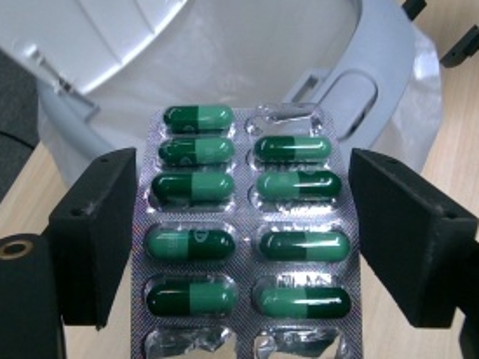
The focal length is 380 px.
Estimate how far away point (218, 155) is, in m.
0.090
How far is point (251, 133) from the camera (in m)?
0.096
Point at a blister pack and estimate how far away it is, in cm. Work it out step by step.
Position in the image: (246, 248)
Edges: (133, 231), (357, 231)
Span in pixels = 357 − 133 = 224 px
True span ≈ 5.1 cm
Depth = focal length × true span / span in pixels = 380 × 5.1 / 224 = 8.7 cm
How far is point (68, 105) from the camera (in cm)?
21.1
